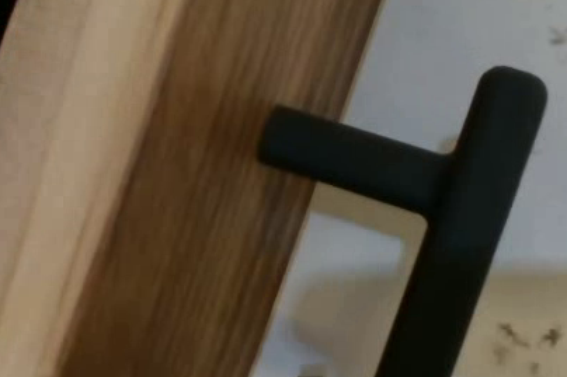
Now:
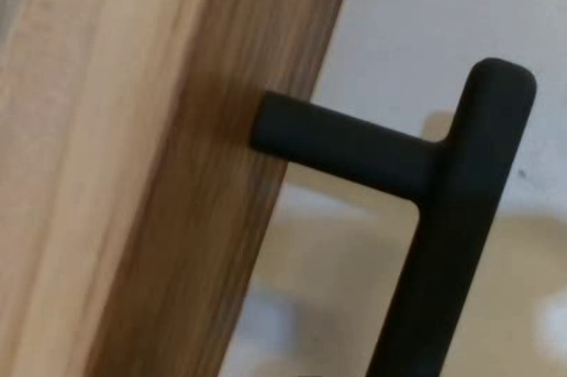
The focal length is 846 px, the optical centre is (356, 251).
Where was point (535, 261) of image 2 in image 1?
out of view
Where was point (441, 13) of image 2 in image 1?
out of view
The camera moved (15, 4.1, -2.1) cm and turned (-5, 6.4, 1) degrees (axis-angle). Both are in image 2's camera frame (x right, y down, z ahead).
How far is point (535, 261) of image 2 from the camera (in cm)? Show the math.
Same point in image 1: out of view, so can't triangulate
Depth: about 24.3 cm
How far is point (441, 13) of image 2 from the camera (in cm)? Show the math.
Same point in image 1: out of view, so can't triangulate
Depth: about 24.7 cm
